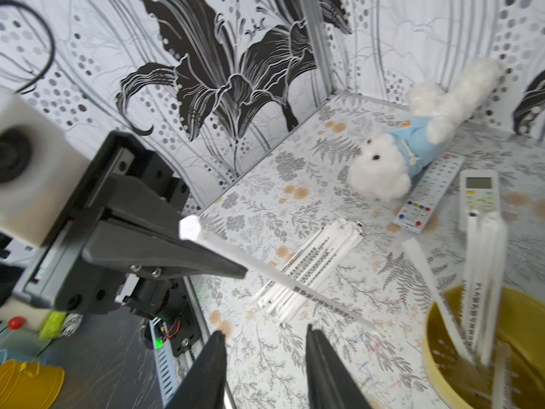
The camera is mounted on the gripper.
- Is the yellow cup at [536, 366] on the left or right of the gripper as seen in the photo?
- right
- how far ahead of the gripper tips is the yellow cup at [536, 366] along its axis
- ~9.8 centimeters
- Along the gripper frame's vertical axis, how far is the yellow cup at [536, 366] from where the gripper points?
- 17.1 centimeters down
